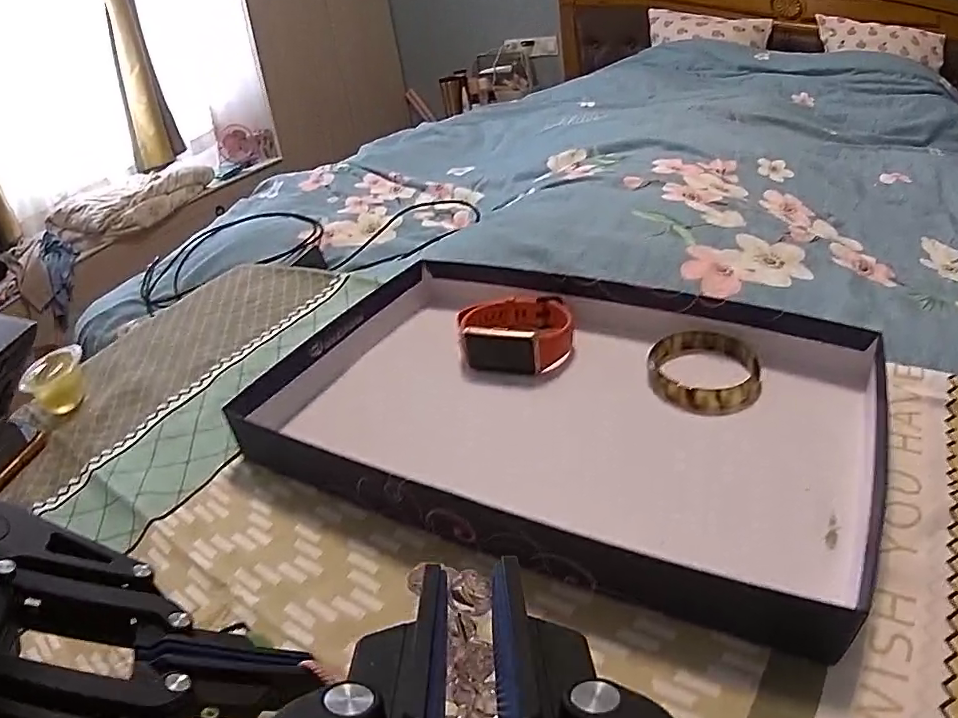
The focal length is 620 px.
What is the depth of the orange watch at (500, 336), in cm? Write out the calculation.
Real span ~ 6.2 cm
Opposite edges: (459, 338), (572, 334)
Span in pixels = sqrt((572 - 459)**2 + (338 - 334)**2) = 113 px
Distance = focal length * real span / span in pixels = 620 * 6.2 / 113 = 34.0 cm
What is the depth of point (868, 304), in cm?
47.0
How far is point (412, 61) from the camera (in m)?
2.61
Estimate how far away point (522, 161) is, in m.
1.00
